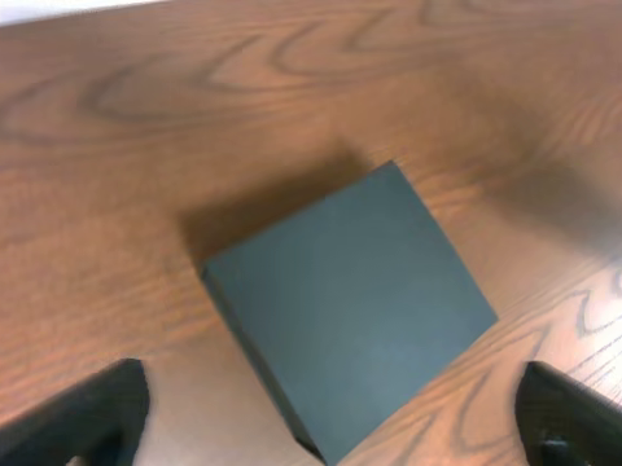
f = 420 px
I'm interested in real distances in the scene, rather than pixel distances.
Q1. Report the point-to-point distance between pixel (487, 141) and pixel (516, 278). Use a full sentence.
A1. The actual distance between pixel (487, 141) and pixel (516, 278) is close to 19.0cm.

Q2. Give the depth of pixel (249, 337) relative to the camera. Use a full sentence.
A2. The depth at pixel (249, 337) is 32.0cm.

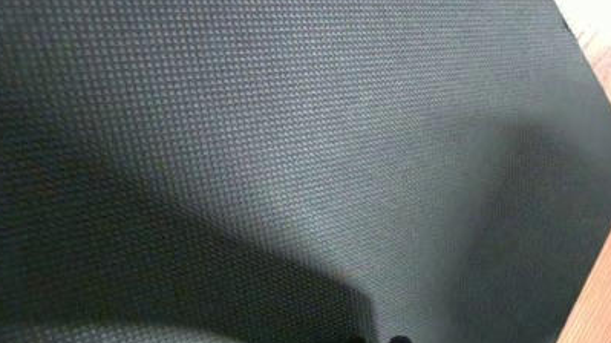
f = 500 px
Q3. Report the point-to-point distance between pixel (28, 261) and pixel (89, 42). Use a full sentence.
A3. The actual distance between pixel (28, 261) and pixel (89, 42) is close to 3.3cm.

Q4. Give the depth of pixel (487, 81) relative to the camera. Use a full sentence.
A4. The depth at pixel (487, 81) is 12.4cm.

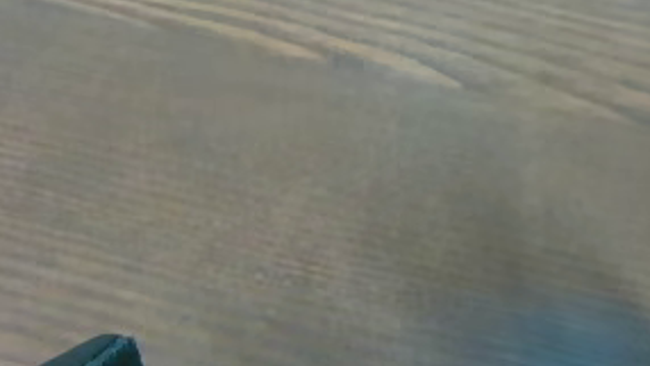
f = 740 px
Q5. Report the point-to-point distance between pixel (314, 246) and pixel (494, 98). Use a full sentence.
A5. The actual distance between pixel (314, 246) and pixel (494, 98) is close to 10.4cm.

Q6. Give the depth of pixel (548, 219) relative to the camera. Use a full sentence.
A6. The depth at pixel (548, 219) is 26.8cm.

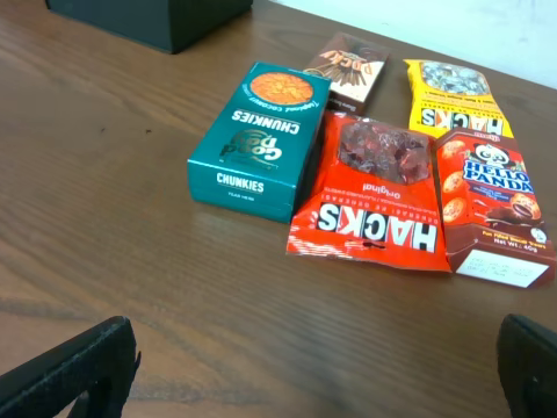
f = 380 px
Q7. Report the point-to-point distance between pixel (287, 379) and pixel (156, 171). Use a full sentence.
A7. The actual distance between pixel (287, 379) and pixel (156, 171) is close to 19.4cm.

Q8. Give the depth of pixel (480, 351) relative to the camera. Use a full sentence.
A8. The depth at pixel (480, 351) is 23.5cm.

